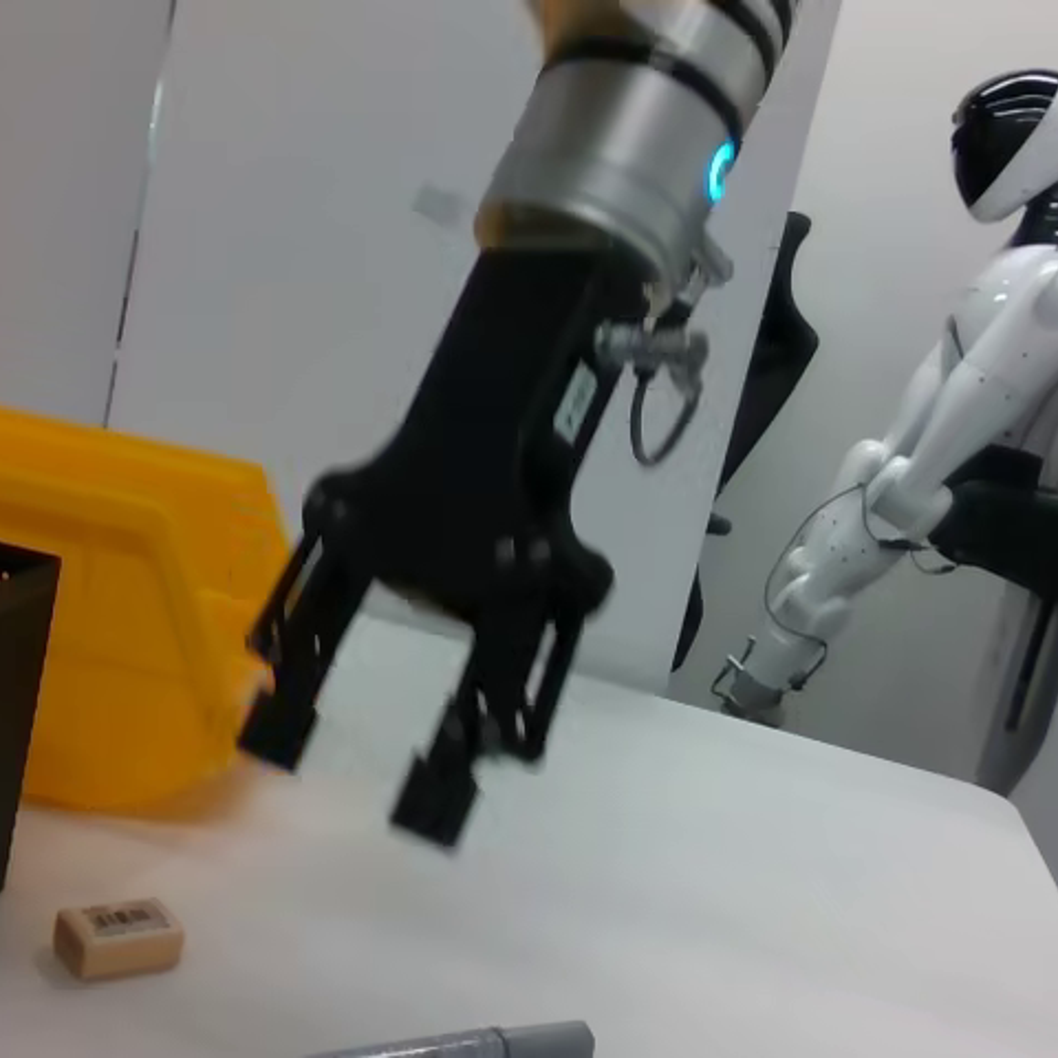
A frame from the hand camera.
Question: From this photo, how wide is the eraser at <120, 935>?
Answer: about 2.1 cm

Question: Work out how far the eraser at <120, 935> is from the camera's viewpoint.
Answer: about 38.6 cm

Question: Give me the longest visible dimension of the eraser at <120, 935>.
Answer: about 3.8 cm

